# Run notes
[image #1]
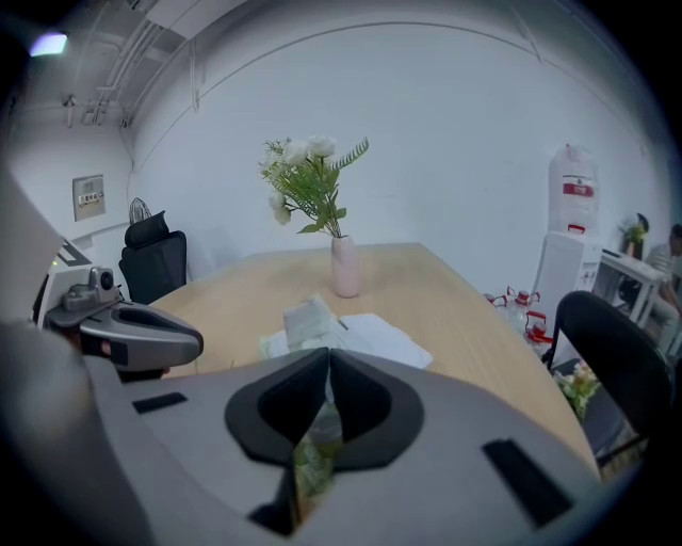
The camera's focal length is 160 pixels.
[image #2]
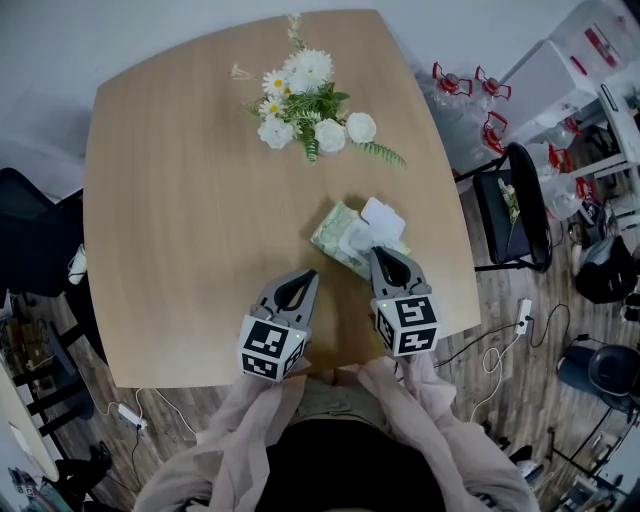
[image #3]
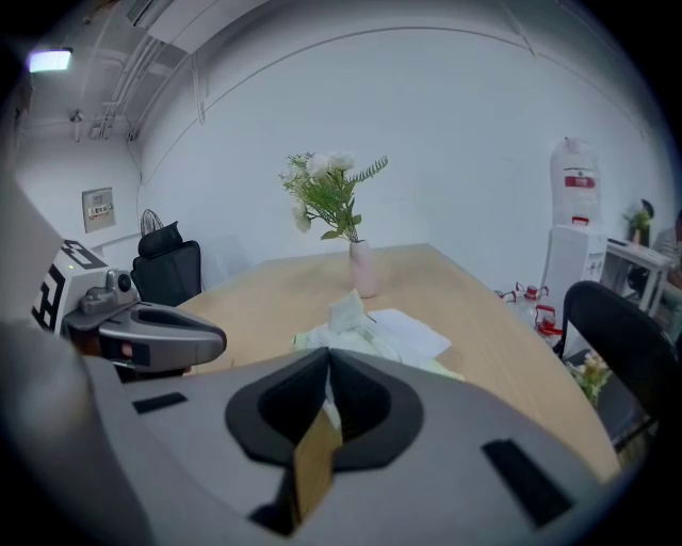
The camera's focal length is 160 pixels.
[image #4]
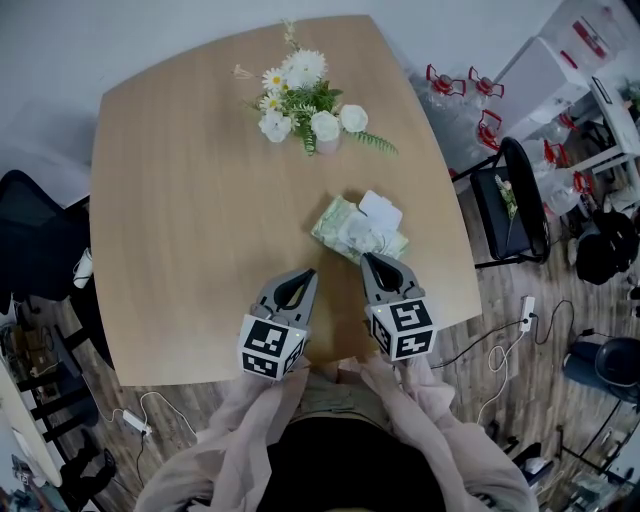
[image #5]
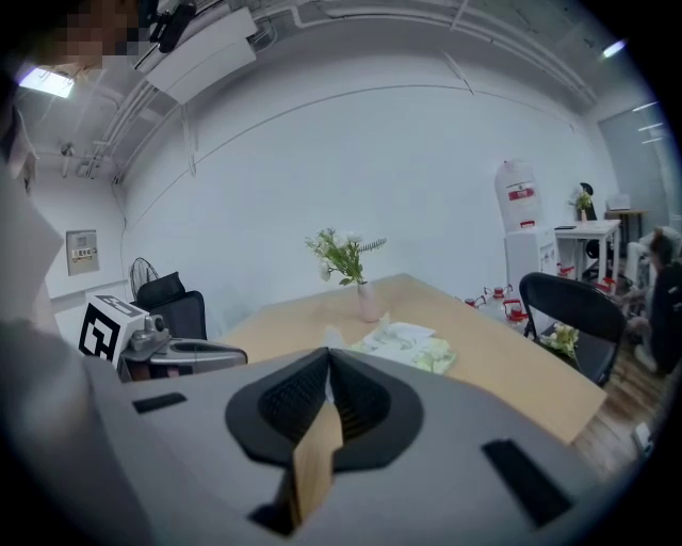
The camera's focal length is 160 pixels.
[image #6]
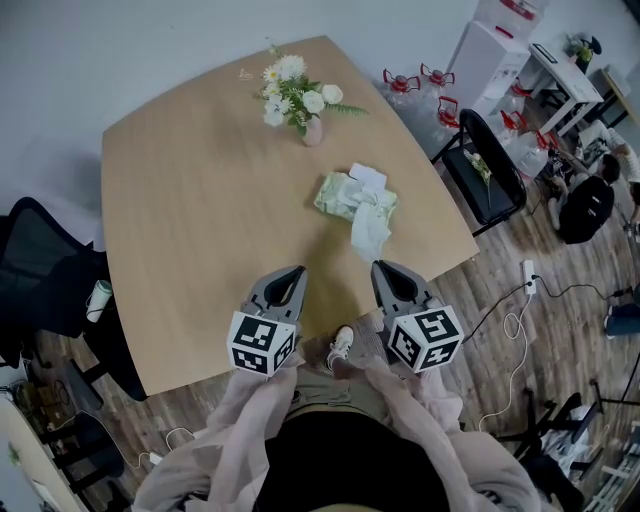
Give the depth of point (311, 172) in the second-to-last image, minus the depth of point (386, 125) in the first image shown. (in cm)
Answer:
35.4cm
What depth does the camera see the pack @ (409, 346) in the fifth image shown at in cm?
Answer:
approximately 23.0cm
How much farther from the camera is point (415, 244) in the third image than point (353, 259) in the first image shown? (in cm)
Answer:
44.6cm
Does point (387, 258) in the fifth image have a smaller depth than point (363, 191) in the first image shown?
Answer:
no
